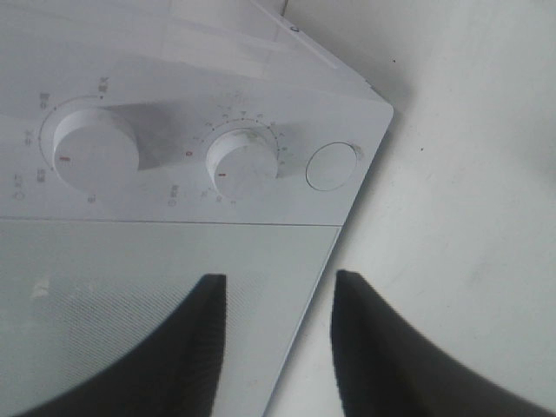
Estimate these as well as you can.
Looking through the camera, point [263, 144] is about 230 millimetres away.
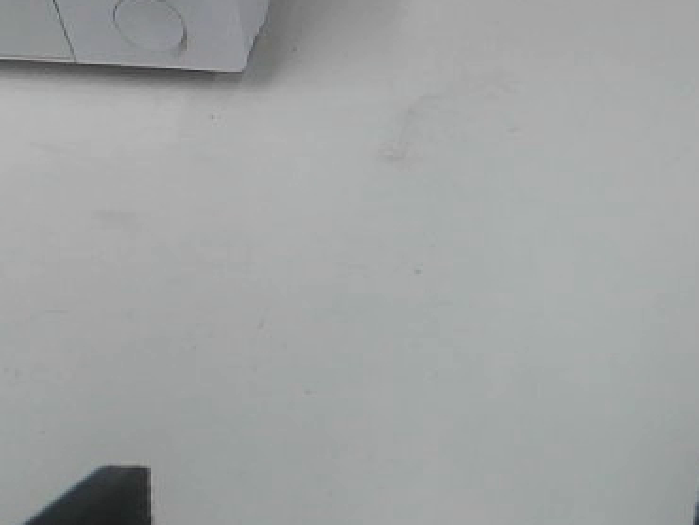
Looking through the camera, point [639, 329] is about 422 millimetres away.
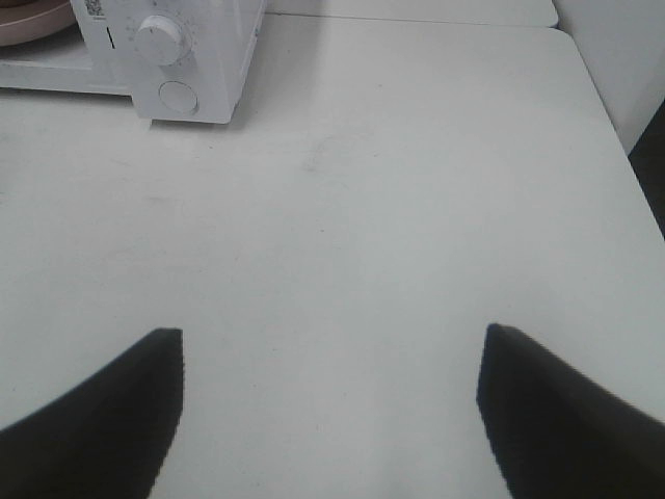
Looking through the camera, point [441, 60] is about 625 millimetres away.
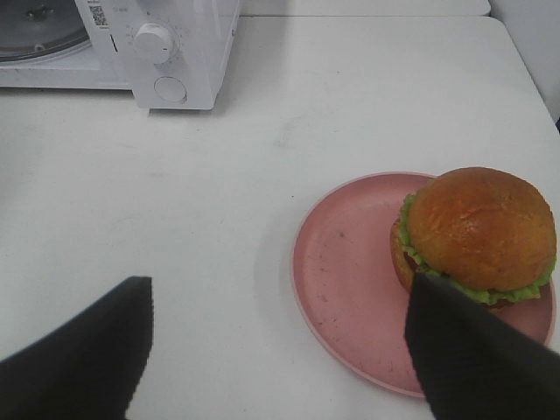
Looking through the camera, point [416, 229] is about 331 millimetres away.
